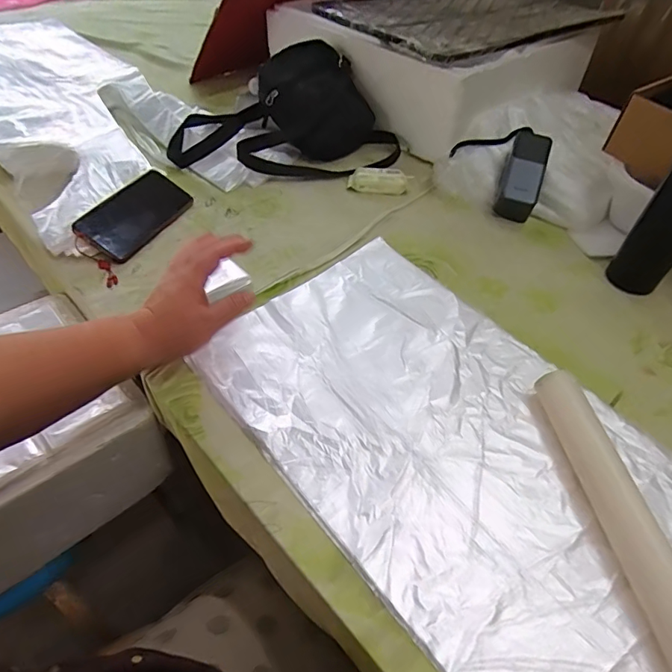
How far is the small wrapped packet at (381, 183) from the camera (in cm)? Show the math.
Endpoints: (348, 179), (408, 183)
Physical size ≈ 9.7 cm
Apparent size = √((408 − 348)² + (183 − 179)²) = 60 px
Focal length ≈ 470 px
Depth = focal length × physical size ÷ apparent size = 470 × 9.7 ÷ 60 = 76.0 cm
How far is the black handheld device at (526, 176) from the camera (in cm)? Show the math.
Endpoints: (534, 132), (508, 220)
Physical size ≈ 13.9 cm
Apparent size = √((534 − 508)² + (220 − 132)²) = 92 px
Depth = focal length × physical size ÷ apparent size = 470 × 13.9 ÷ 92 = 71.0 cm
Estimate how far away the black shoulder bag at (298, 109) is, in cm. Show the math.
Endpoints: (166, 147), (400, 147)
Physical size ≈ 39.0 cm
Apparent size = 400 − 166 = 234 px
Depth = focal length × physical size ÷ apparent size = 470 × 39.0 ÷ 234 = 78.3 cm
